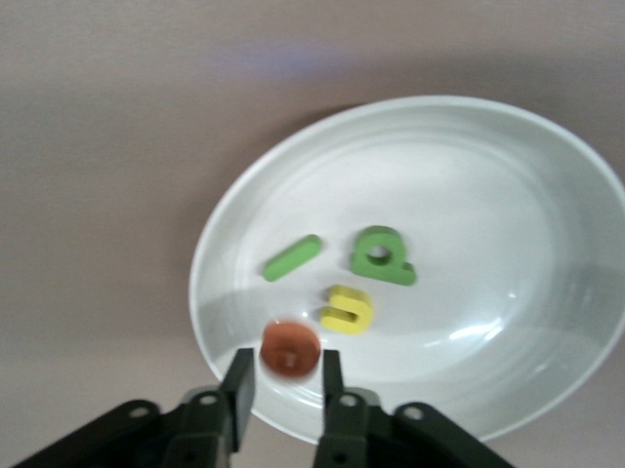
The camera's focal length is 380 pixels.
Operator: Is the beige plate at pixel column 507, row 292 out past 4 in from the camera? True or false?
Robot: true
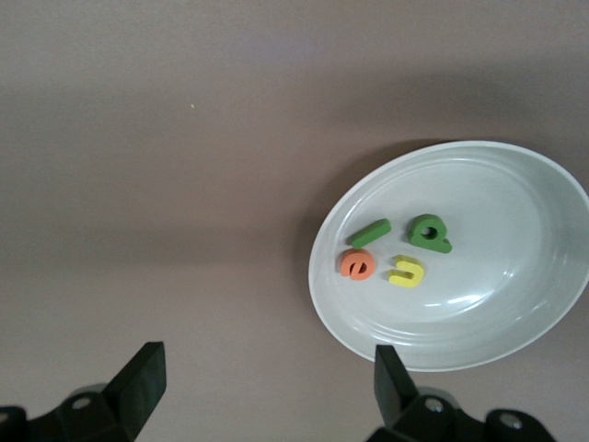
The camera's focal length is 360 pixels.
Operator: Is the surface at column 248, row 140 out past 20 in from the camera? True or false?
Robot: false
